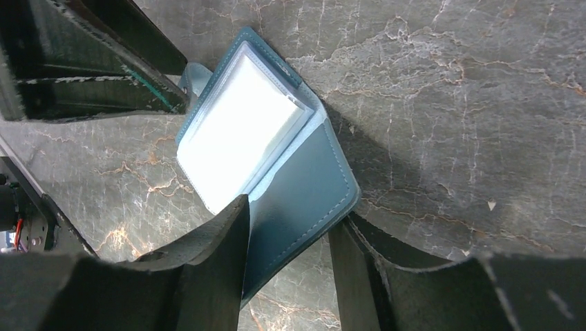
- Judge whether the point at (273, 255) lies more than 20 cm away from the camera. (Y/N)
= N
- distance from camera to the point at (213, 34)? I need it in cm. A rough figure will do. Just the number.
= 21
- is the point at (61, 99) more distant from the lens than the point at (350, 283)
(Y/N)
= Y
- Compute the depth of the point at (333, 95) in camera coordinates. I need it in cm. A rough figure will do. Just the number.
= 16
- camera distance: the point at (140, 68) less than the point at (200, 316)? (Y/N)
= N
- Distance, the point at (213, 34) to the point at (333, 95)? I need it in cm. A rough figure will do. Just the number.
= 11
